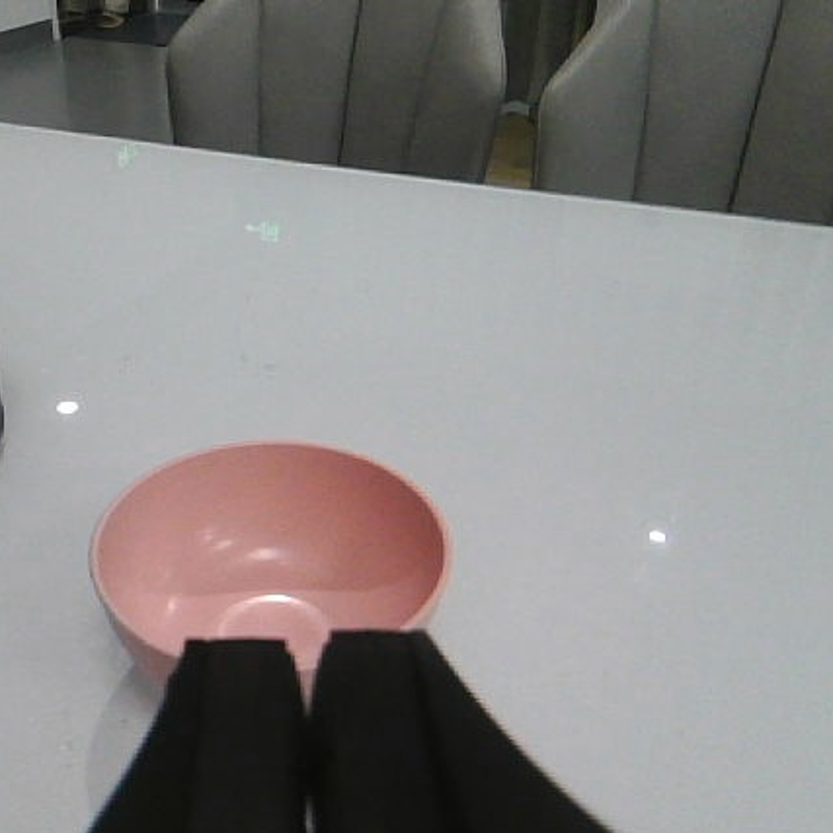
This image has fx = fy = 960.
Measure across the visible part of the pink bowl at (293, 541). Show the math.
Physical size ≈ 13.3 cm
Opposite edges: (90, 562), (447, 562)
Size in pixels = 447 - 90 = 357 px
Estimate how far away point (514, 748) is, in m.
0.090
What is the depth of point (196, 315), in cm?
65.9
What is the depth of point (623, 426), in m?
0.542
